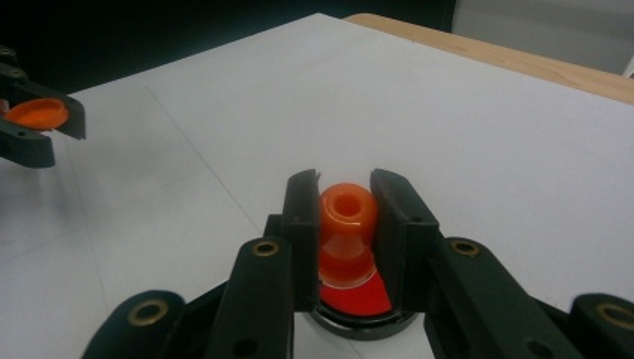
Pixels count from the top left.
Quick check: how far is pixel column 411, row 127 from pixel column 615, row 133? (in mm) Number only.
146

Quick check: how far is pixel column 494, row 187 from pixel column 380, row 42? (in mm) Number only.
267

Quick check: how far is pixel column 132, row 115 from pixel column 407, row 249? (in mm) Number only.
343

